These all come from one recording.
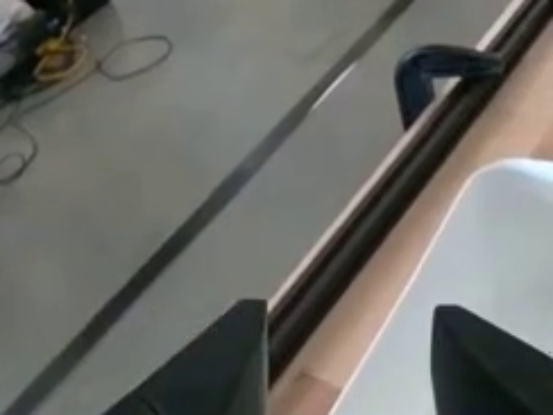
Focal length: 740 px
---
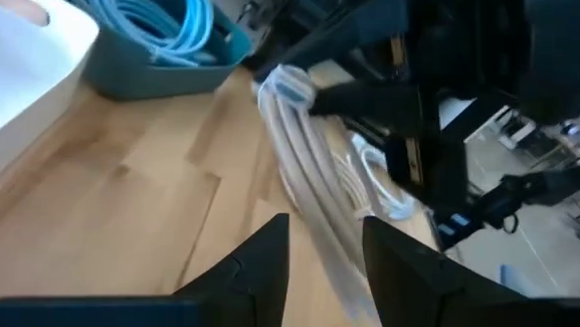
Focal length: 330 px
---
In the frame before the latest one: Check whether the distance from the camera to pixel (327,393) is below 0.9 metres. yes
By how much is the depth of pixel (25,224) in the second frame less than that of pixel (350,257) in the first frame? 0.23 metres
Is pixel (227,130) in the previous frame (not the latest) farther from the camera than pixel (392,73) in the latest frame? yes
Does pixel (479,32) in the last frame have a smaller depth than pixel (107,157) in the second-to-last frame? yes
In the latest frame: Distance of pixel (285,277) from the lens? 0.09 metres
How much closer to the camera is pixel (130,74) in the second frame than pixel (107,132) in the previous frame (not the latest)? 2.16 metres
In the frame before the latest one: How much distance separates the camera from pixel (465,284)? 0.36 metres
